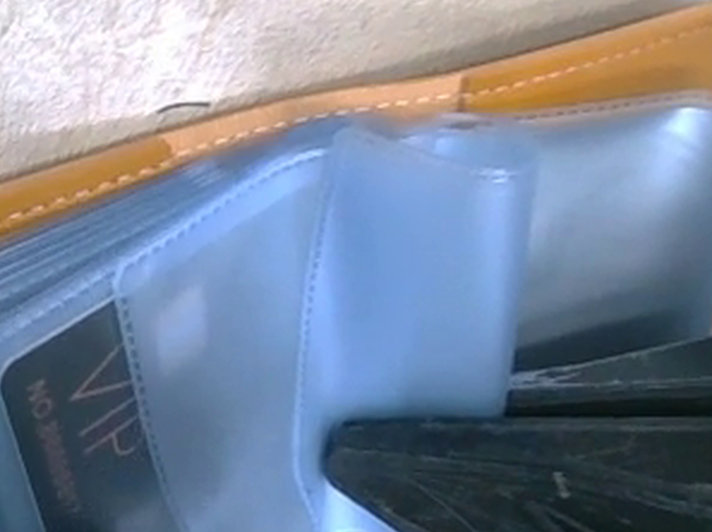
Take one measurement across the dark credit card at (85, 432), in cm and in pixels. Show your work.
Physical size ≈ 1.7 cm
Edges: (22, 453), (140, 415)
Size in pixels = √((140 − 22)² + (453 − 415)²) = 124 px
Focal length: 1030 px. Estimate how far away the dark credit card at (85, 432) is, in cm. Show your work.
Distance = focal length × physical size / size in pixels = 1030 × 1.7 / 124 = 14.1 cm
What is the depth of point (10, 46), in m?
0.12
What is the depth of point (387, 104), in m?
0.15
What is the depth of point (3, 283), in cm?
12.5
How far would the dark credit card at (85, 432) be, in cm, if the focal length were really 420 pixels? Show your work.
Distance = focal length × physical size / size in pixels = 420 × 1.7 / 124 = 5.8 cm
